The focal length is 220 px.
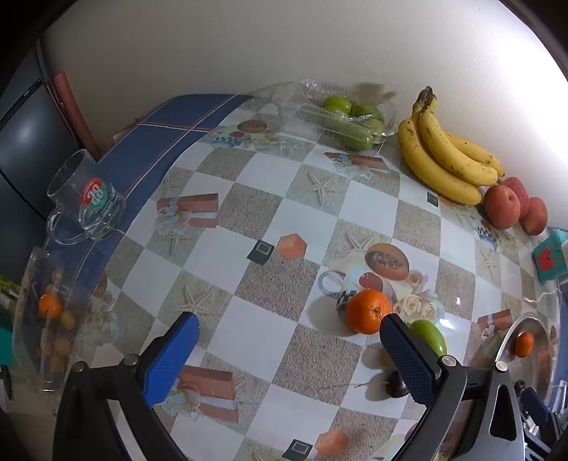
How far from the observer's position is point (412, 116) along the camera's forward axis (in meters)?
0.235

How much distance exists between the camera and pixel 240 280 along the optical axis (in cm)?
20.6

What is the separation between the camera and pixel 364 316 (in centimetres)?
16.1

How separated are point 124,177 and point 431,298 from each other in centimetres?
47.4

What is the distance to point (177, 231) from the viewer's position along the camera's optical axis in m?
0.231

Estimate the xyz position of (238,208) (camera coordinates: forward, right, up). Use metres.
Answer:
(0.241, -0.056, 0.047)

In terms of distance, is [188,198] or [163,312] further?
[188,198]

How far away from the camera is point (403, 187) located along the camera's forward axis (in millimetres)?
255

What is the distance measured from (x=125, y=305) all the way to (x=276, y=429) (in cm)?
20.2

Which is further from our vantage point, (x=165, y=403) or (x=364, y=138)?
(x=364, y=138)

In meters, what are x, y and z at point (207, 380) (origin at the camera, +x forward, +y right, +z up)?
(0.162, -0.073, -0.118)

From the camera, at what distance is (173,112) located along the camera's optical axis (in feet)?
1.212

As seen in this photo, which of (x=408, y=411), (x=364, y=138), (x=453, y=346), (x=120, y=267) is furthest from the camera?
(x=364, y=138)

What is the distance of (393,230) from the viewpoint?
22.7cm

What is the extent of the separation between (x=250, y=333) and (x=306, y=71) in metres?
0.427

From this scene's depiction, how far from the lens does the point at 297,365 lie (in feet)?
0.562

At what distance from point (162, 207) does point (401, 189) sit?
1.029 ft
